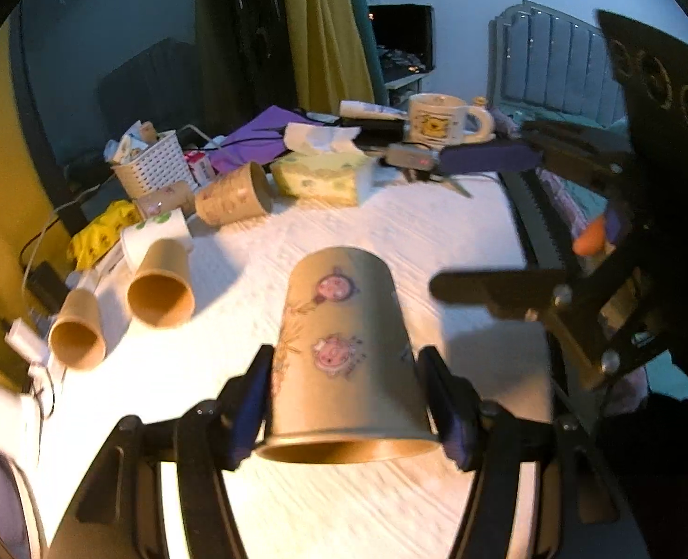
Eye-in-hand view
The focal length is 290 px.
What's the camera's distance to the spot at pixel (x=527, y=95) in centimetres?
144.5

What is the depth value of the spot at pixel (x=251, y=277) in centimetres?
28.1

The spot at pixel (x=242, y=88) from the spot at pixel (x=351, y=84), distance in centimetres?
42.8

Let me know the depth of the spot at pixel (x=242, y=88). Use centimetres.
89.4

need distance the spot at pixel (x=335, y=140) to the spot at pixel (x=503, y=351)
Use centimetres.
30.2

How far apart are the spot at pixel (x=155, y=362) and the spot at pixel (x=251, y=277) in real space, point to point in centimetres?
13.2

